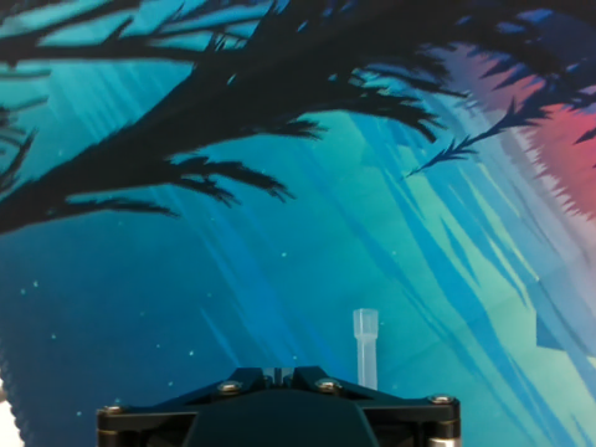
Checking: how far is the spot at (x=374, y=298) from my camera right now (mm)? about 354 mm
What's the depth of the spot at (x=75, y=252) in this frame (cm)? about 36.9 cm
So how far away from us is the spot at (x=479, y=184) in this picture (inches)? about 15.1 in
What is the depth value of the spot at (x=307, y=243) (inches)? about 14.5 in
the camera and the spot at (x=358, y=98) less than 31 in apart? yes
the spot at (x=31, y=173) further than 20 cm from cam yes
